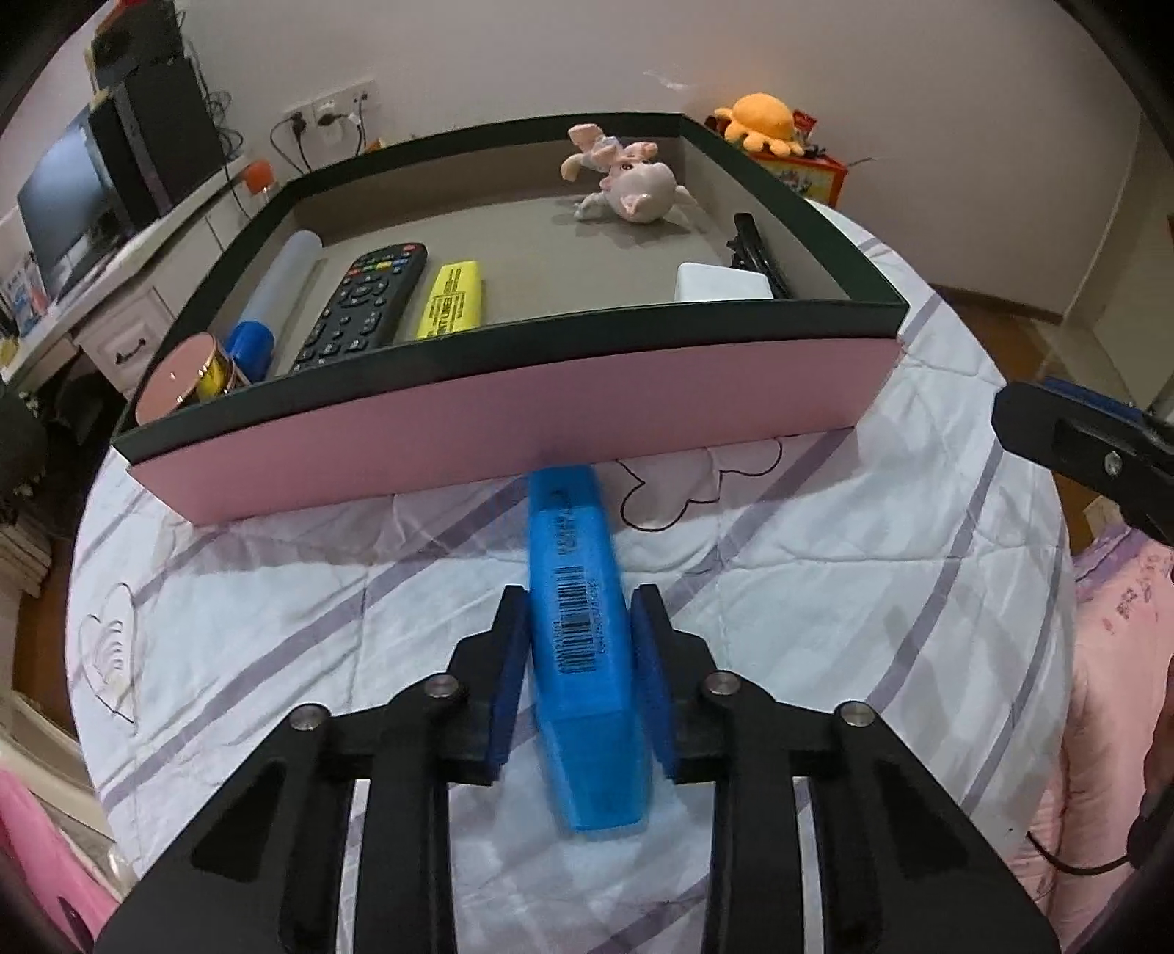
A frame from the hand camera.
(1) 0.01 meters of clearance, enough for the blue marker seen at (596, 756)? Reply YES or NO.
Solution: NO
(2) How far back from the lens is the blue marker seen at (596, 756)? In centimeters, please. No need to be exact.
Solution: about 9 centimeters
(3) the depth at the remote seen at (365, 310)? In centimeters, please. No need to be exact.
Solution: about 17 centimeters
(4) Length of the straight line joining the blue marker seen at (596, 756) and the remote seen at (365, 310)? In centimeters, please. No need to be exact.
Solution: about 19 centimeters
